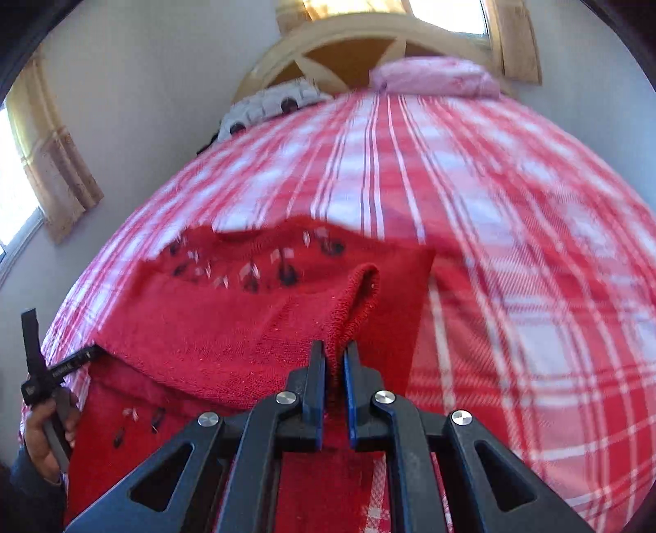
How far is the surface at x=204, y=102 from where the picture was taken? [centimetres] 126.9 cm
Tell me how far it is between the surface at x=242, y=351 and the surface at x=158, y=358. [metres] 0.103 m
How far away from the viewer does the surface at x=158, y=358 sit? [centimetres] 19.9 cm
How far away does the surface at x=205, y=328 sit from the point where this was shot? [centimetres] 21.3 cm
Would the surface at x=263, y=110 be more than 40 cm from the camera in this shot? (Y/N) Y
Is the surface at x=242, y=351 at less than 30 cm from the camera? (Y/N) Y
